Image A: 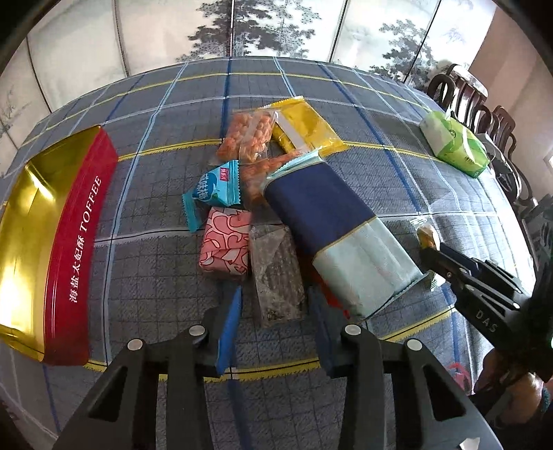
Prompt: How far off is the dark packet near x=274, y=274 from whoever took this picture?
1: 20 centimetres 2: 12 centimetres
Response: 2

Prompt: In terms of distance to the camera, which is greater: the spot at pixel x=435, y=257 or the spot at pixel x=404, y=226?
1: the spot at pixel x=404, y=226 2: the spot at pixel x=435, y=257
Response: 1

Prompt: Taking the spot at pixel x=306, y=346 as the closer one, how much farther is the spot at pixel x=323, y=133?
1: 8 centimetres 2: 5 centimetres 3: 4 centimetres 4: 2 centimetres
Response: 1

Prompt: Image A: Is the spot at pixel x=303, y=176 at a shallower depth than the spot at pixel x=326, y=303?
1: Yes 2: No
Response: 2

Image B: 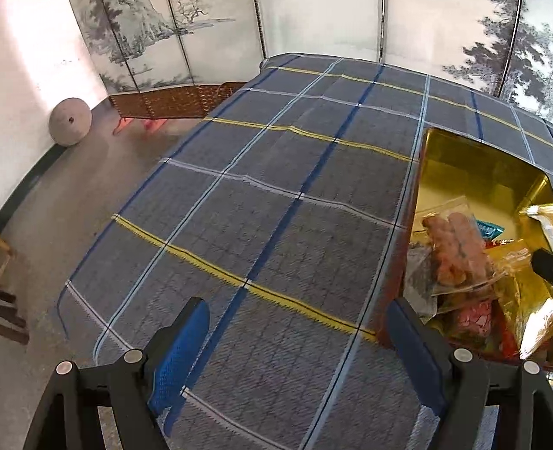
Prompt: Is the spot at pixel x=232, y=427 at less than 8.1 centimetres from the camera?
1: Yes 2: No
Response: 2

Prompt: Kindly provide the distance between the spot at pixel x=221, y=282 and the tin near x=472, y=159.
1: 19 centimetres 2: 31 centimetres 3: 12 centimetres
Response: 2

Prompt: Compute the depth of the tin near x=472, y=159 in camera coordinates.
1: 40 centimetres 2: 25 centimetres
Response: 2

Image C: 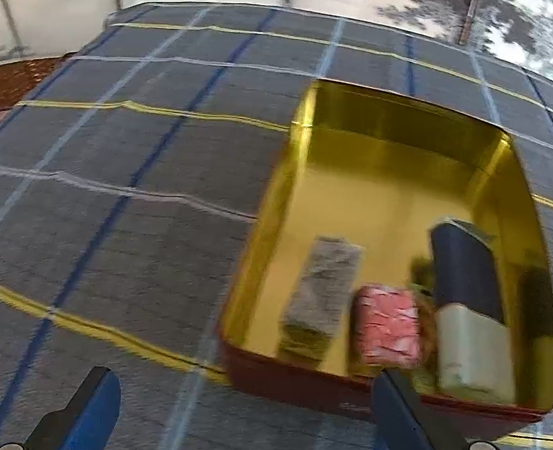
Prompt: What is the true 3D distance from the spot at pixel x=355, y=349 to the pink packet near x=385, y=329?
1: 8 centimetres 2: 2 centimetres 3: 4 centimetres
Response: 2

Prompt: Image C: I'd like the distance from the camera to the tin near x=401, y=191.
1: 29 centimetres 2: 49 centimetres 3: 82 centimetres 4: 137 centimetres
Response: 1

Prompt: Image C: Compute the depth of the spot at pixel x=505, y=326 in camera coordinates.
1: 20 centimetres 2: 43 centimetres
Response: 1

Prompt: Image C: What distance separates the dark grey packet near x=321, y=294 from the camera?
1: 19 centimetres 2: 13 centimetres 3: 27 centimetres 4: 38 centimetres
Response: 1

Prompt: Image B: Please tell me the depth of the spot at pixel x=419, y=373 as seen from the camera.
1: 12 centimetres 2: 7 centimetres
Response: 2

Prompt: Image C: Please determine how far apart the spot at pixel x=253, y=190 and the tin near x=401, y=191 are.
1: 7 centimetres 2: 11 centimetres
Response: 2

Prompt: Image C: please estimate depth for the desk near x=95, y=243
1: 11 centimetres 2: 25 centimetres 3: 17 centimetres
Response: 2

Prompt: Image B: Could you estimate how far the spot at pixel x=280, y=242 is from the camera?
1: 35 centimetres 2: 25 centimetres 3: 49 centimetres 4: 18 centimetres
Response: 2

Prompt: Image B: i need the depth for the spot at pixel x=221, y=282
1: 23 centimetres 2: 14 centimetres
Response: 1

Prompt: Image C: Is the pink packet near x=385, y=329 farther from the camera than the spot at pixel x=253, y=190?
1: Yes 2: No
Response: 2

